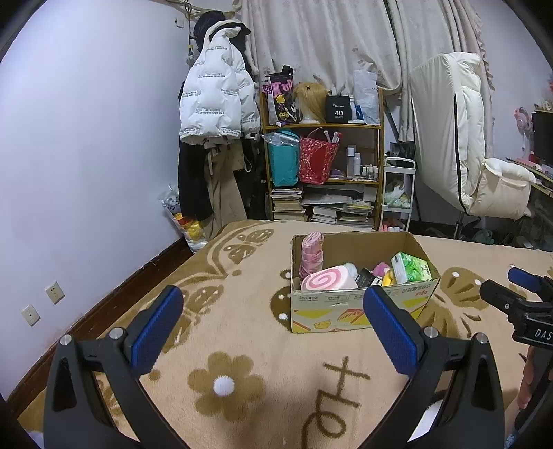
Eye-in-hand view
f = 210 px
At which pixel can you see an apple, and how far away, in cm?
I can't spot any apple.

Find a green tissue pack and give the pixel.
(411, 268)

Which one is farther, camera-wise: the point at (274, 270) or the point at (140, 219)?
The point at (140, 219).

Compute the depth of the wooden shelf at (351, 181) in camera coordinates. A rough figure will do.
Approx. 116 cm.

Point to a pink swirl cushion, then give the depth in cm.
(325, 280), 30 cm

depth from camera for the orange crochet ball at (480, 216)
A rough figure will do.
I'd need a view that shows the orange crochet ball, and this one doesn't.

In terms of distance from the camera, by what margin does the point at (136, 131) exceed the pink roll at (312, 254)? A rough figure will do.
Approx. 63 cm.

